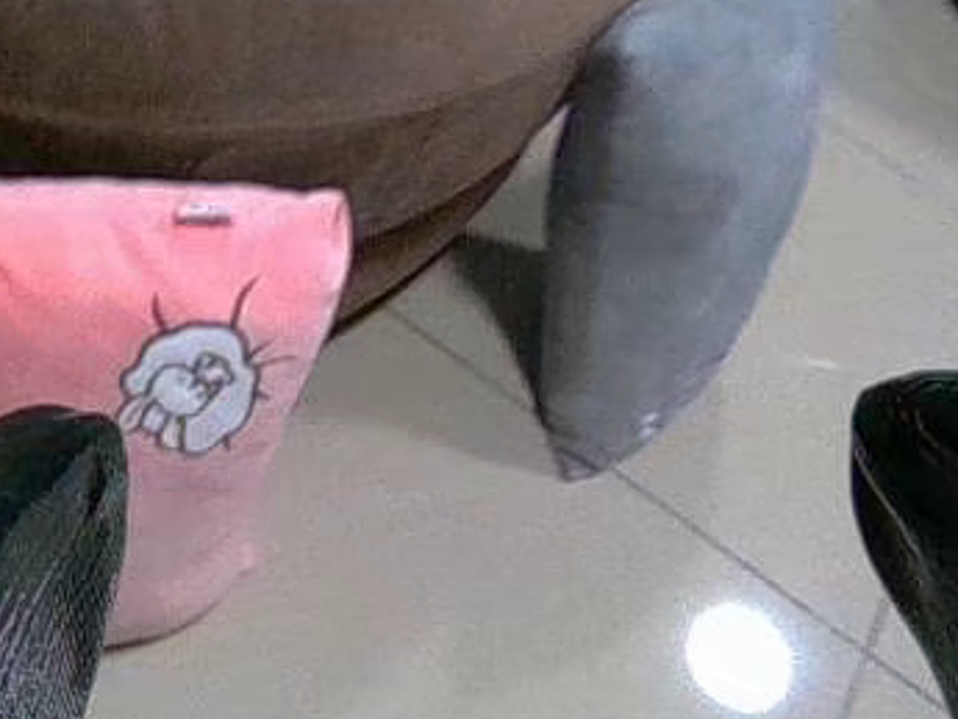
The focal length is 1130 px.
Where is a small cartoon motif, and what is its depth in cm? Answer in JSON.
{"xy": [190, 384], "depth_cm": 53.7}
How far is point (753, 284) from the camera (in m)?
0.827
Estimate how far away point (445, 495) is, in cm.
86.7
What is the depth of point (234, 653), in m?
0.765
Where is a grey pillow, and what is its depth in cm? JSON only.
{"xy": [690, 134], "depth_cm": 69.0}
